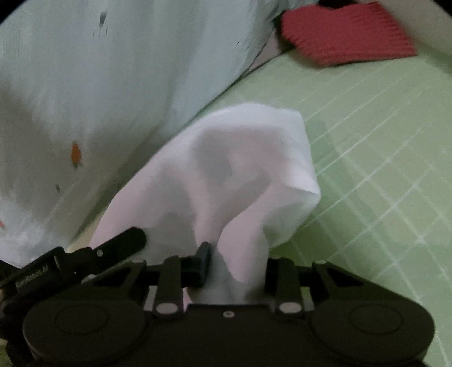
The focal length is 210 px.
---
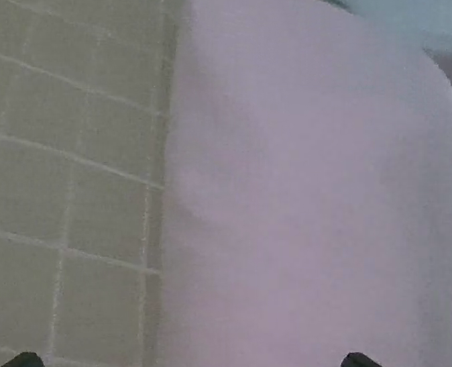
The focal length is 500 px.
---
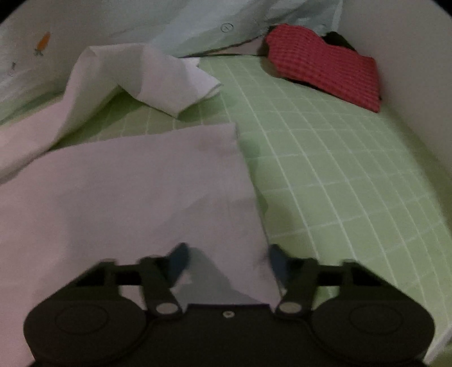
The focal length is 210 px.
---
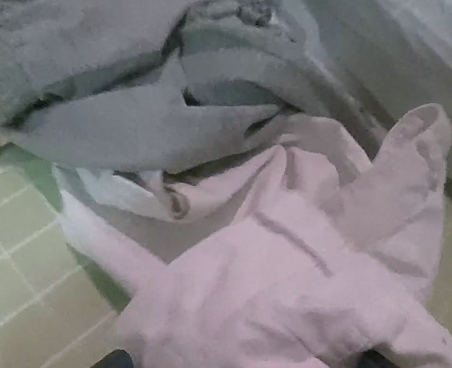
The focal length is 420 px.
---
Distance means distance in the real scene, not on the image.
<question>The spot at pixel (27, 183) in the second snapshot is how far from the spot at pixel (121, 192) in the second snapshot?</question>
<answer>48 millimeters</answer>
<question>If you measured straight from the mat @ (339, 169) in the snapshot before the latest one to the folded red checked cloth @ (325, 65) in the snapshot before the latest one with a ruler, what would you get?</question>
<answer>278 millimeters</answer>
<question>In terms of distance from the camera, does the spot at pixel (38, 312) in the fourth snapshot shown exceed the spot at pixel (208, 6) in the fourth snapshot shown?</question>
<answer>nope</answer>
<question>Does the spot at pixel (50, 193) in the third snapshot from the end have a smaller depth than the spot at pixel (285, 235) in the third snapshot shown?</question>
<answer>nope</answer>
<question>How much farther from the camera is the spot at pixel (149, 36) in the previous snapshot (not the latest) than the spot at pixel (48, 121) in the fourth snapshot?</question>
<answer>76 millimeters</answer>
